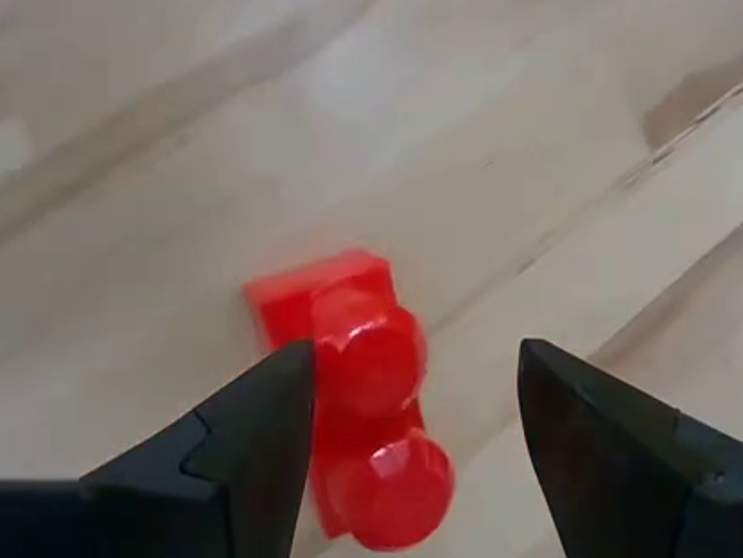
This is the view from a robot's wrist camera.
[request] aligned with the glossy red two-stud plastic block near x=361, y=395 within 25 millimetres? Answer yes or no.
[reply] Yes.
